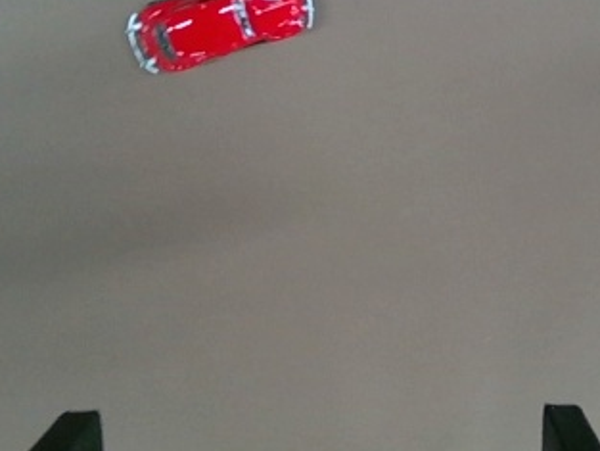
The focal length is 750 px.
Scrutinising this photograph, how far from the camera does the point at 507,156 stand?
528 millimetres

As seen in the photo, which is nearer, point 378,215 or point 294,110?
point 294,110

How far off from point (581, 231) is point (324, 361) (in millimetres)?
224

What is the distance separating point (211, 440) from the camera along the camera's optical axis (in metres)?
0.626

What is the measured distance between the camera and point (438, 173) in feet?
1.748

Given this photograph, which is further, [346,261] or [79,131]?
[346,261]

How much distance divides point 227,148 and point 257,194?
0.133 ft

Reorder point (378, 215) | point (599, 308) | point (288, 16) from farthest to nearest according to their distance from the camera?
point (599, 308) > point (378, 215) > point (288, 16)

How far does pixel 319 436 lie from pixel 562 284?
0.761 feet

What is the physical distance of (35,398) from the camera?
60.4 cm

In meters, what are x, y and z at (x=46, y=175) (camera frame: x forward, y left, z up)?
(0.528, 0.173, 0.036)

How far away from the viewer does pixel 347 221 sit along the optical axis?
548 millimetres

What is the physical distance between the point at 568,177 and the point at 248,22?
0.857ft

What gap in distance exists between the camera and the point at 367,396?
613mm

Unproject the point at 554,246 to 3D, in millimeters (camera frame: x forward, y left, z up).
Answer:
(560, -196, -16)

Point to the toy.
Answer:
(225, 18)

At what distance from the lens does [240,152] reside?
52.4 centimetres

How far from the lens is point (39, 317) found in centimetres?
57.4
